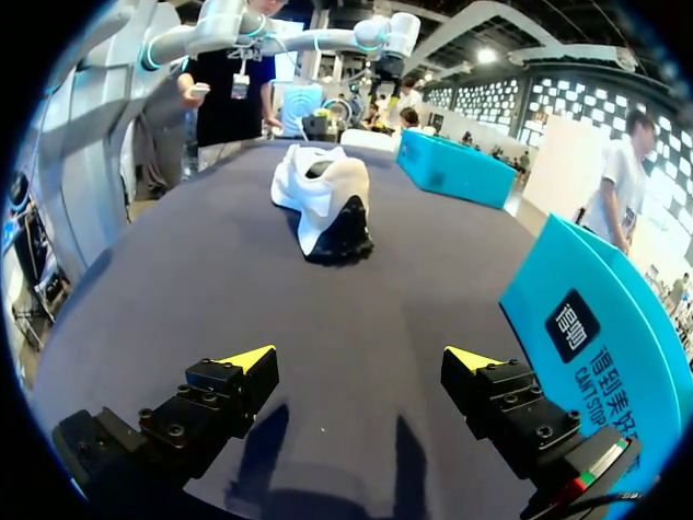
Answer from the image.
<question>Length of the straight line joining pixel (x=451, y=207) and the sneaker at (x=325, y=199) in meters? No need to be exact.</question>
<answer>0.40</answer>
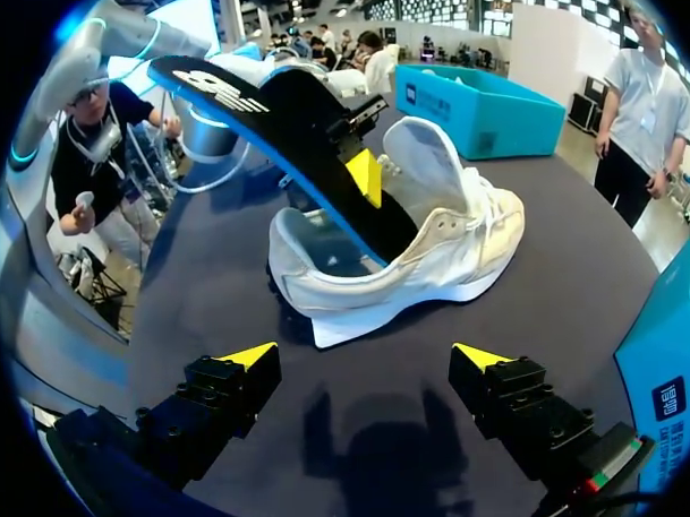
<question>Length of the straight line joining pixel (x=297, y=294) and pixel (x=461, y=434) in meters? No need to be exact.</question>
<answer>0.18</answer>
